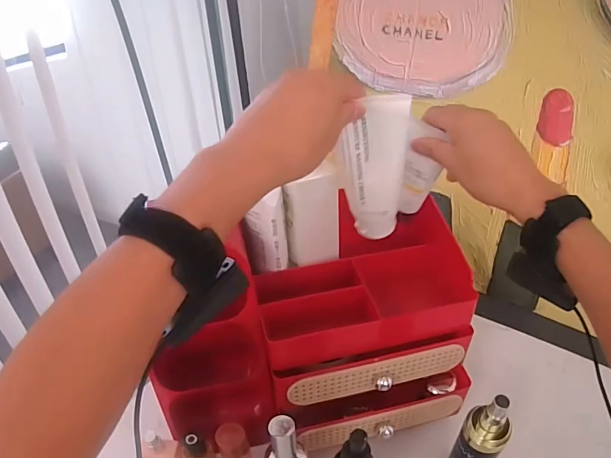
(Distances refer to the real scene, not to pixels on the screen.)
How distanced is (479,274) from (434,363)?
482mm

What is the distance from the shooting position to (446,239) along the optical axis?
18.91 inches

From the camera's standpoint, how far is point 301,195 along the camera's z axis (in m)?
0.450

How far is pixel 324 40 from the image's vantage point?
0.983 metres

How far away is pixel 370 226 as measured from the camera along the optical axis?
466 mm

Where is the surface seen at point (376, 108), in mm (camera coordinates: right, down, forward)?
(59, -103, 370)

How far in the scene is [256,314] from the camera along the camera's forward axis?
42.7 centimetres

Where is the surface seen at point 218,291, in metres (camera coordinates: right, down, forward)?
(-0.057, 0.040, 0.291)

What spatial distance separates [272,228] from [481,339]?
0.359 m

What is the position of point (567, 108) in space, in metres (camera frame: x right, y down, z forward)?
(0.505, -0.262, 0.762)

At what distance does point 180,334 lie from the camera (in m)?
0.280

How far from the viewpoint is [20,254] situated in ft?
2.121

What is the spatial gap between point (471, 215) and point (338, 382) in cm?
56.4

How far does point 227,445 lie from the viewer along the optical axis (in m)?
0.398

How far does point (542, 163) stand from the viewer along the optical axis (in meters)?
0.792
